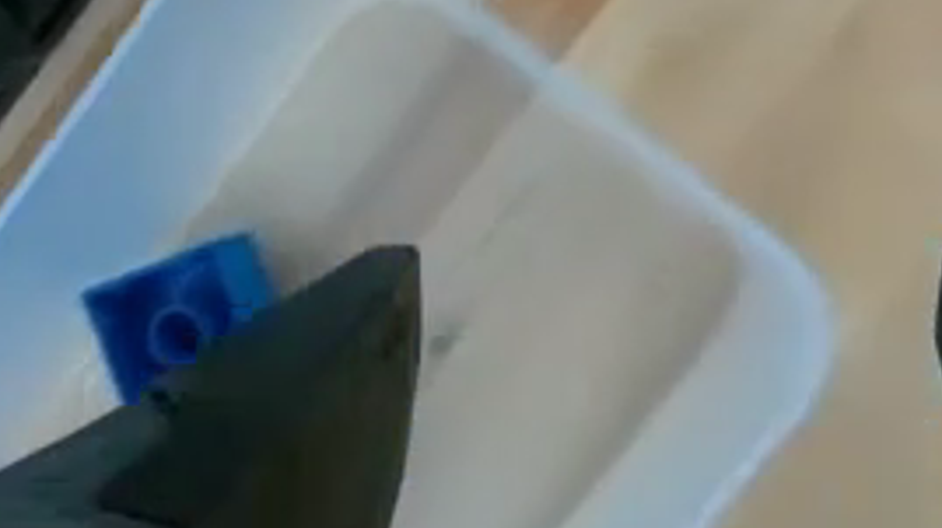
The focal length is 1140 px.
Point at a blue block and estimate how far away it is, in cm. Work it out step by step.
Pixel: (173, 305)
Edge pixels: (104, 347), (266, 282)
Apparent span = √((266 − 104)² + (347 − 282)²) = 175 px
Actual span ≈ 3.5 cm
Distance = focal length × actual span ÷ apparent span = 1140 × 3.5 ÷ 175 = 22.8 cm
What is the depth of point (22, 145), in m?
0.260
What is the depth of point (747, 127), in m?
0.246
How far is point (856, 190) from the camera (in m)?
0.245
